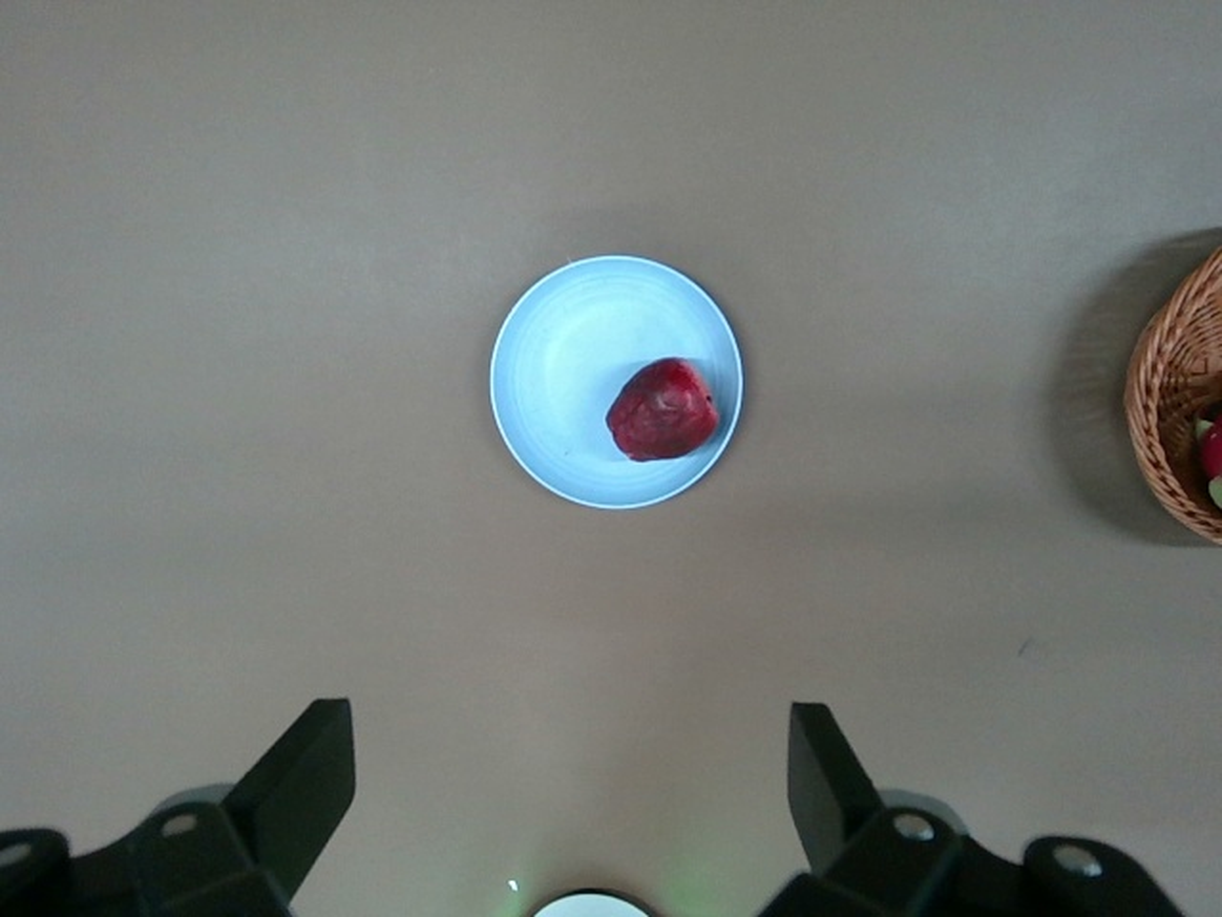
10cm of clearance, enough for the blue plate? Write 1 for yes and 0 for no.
0

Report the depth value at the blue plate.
59.5cm.

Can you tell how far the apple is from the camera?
54.1cm.

